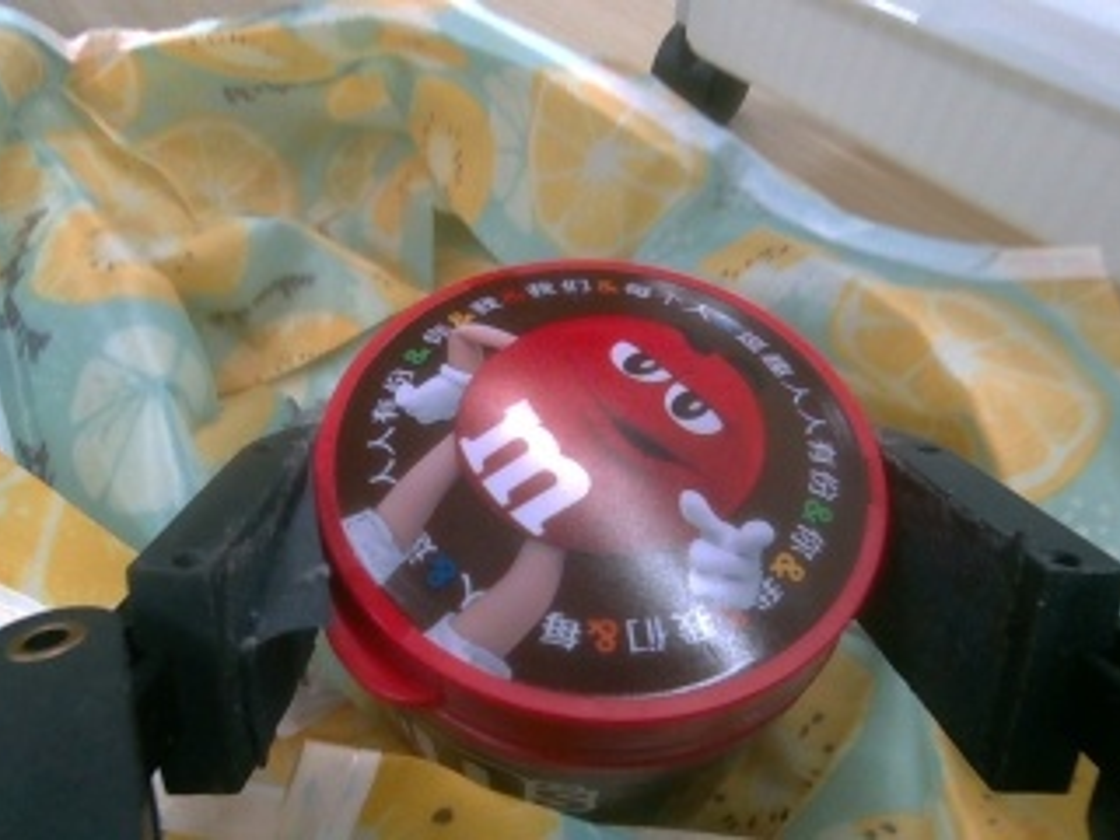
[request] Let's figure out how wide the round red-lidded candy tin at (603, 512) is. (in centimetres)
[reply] About 6.3cm
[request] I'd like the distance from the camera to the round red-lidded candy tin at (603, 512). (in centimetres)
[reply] About 8.0cm
